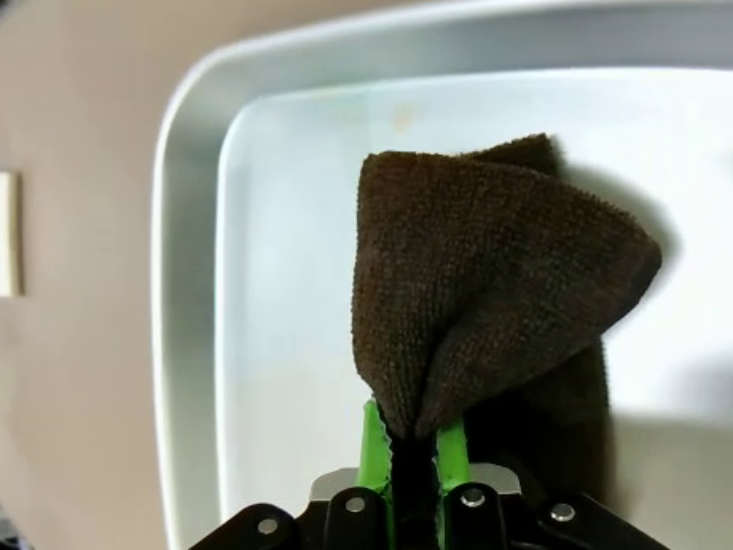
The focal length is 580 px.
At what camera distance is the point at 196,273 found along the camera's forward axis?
25.9 centimetres

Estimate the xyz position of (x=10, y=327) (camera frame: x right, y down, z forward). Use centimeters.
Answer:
(-34.7, 5.2, 49.2)

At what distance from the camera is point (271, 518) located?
100 millimetres

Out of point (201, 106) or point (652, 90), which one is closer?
point (652, 90)

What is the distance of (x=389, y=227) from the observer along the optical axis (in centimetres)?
13.1

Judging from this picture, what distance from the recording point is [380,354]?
0.428ft

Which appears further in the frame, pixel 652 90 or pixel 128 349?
pixel 128 349

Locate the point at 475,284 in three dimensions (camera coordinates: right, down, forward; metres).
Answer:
(0.024, 0.002, 0.128)

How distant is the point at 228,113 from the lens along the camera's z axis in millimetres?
243

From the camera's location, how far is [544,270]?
0.420ft

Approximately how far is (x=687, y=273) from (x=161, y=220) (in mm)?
210

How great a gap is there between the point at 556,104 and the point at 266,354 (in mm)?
157

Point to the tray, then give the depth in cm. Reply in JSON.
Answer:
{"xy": [185, 270], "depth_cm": 25.6}

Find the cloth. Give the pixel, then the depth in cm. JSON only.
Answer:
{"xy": [496, 276], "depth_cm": 12.8}

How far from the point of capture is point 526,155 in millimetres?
162

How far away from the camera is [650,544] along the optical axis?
84 millimetres

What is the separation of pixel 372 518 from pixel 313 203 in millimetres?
147

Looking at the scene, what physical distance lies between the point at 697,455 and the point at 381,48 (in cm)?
16.0

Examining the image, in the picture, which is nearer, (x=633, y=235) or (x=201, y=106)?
(x=633, y=235)
